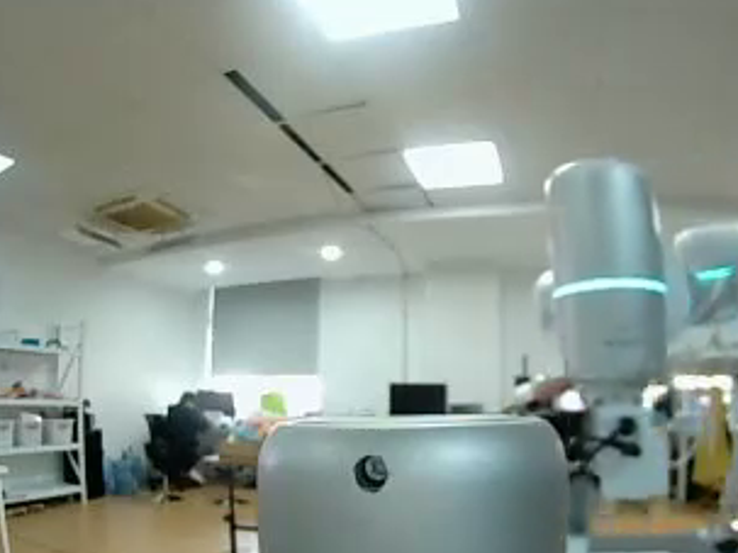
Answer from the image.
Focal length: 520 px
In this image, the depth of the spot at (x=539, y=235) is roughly 15 ft.
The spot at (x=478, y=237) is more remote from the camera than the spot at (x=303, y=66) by 7 ft.
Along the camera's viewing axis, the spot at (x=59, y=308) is 15 ft out.
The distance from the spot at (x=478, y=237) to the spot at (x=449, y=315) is 3 ft.
